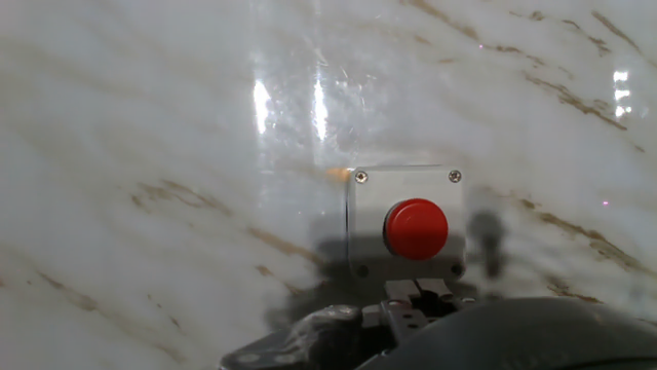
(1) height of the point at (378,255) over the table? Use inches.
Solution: 2.7 inches
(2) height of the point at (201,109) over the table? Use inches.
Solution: 0.0 inches
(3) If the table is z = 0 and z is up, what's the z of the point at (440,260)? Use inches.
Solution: 2.8 inches
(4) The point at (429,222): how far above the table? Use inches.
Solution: 3.7 inches
